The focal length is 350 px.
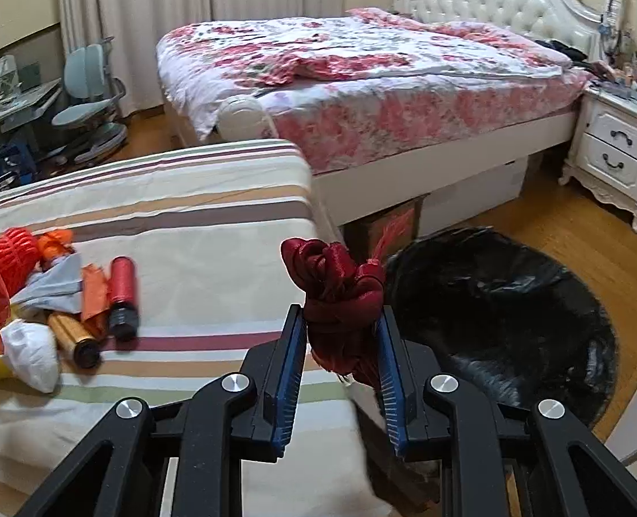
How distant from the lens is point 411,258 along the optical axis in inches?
14.94

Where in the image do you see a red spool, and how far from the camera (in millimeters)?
(122, 284), 231 millimeters

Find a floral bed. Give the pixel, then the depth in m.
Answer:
(370,90), 0.737 m

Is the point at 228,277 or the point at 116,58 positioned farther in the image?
the point at 116,58

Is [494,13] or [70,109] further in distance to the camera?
[70,109]

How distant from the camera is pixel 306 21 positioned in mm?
1932

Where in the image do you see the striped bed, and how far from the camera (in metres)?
(204, 204), 0.341 metres

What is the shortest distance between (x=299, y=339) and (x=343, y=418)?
106 mm

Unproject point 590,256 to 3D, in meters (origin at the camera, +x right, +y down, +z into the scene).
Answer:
(1.086, 0.014, 1.111)

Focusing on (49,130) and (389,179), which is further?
(49,130)

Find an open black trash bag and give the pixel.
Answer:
[502,307]

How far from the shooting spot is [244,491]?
15.0 centimetres

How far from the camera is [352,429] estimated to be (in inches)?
7.11

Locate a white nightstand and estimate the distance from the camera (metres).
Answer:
(616, 153), 1.144 metres

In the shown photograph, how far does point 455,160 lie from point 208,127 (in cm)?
75.2

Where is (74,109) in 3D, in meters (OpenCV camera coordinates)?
(-1.704, -0.966, 1.838)

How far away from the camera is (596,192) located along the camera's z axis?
4.384ft

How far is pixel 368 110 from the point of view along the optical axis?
0.759 meters

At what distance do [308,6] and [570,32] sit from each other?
86.86 inches

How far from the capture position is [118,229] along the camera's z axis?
31.6cm

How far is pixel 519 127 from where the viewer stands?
1101 millimetres

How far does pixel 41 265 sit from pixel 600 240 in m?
1.739

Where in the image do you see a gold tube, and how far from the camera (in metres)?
(75,330), 0.196 metres
